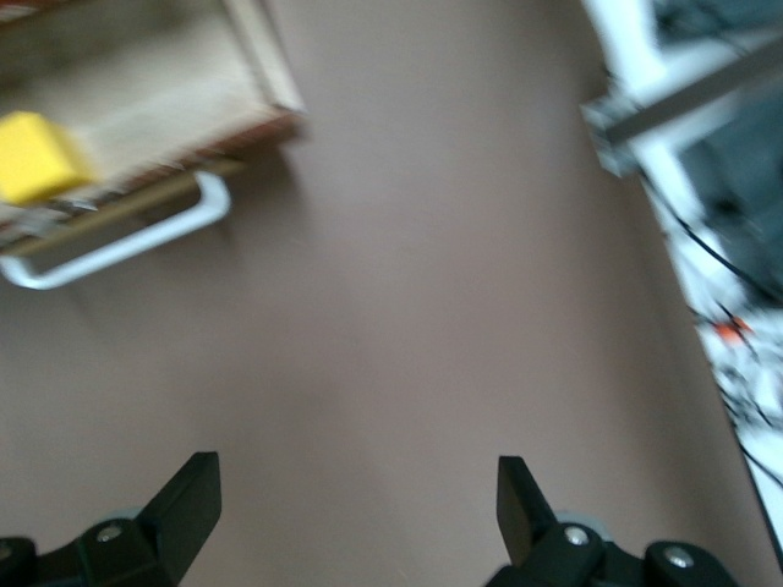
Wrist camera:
Aiming the tool tip at the white handle without moving forward requires thirteen centimetres to the left and ten centimetres up.
The hand-frame displacement from the fingertips to the yellow block is twenty-four centimetres to the left, thirteen centimetres up and nineteen centimetres forward.
The white handle appears at a camera distance of thirty-seven centimetres.
